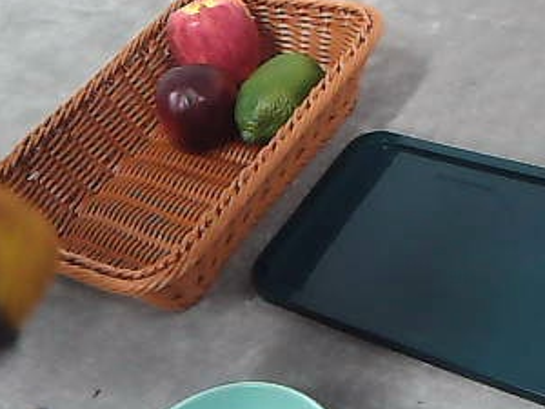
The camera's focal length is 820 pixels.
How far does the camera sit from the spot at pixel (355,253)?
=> 0.518 meters
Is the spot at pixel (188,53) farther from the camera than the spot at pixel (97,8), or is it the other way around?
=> The spot at pixel (97,8)
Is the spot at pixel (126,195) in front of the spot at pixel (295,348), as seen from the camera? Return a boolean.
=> False
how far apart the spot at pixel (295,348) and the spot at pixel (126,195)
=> 0.198 meters
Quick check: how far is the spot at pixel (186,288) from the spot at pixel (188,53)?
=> 0.207 meters
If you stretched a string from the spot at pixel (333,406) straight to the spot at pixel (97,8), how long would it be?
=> 0.546 meters
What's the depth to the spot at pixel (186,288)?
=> 0.507 meters
